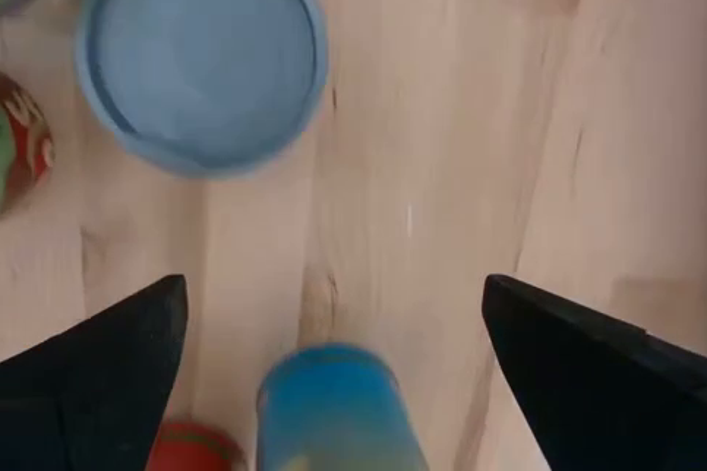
From the tips of the fingers, how far forward along the approach axis is the blue can lid near (202, 59)? 35 mm.
Sideways adjustment for the blue can lid near (202, 59)? 36 mm left.
Please tell me if, in the camera image, the end effector must shift up or down to be aimed at the blue can lid near (202, 59). Up.
